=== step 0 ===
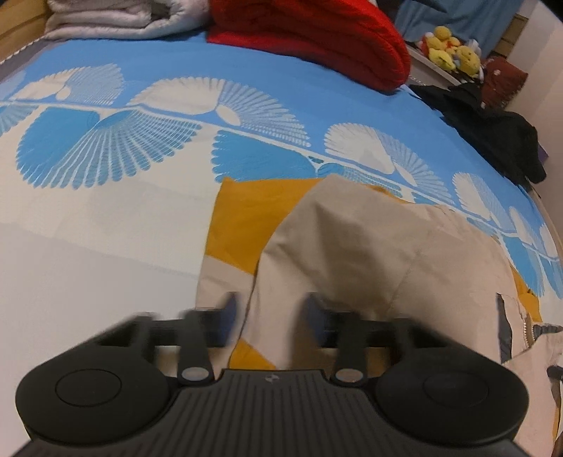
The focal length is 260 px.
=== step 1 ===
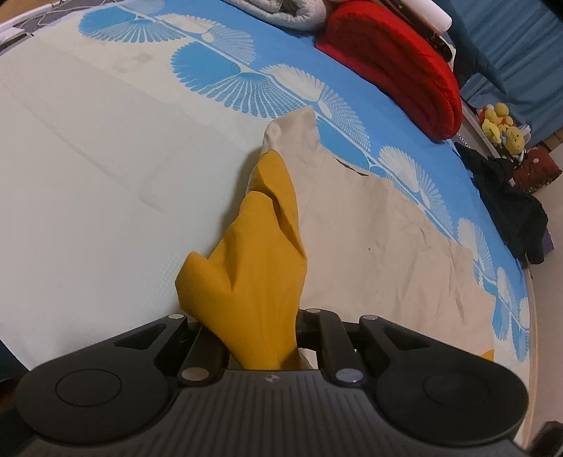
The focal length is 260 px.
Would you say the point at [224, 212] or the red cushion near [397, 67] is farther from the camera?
That would be the red cushion near [397, 67].
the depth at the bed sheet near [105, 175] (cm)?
Around 23.6 cm.
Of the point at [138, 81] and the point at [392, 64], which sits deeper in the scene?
Probably the point at [392, 64].
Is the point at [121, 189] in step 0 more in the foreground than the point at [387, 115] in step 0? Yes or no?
yes
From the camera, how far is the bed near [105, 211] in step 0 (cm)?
Roughly 20.9 cm.
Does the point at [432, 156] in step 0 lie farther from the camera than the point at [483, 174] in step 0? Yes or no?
no
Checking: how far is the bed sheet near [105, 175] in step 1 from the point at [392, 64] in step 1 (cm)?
About 82.8 cm.
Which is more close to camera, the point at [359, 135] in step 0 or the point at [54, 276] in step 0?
Closer: the point at [54, 276] in step 0
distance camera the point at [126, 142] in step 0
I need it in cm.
26.2 cm from the camera.
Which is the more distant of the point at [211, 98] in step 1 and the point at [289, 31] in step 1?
The more distant is the point at [289, 31] in step 1.
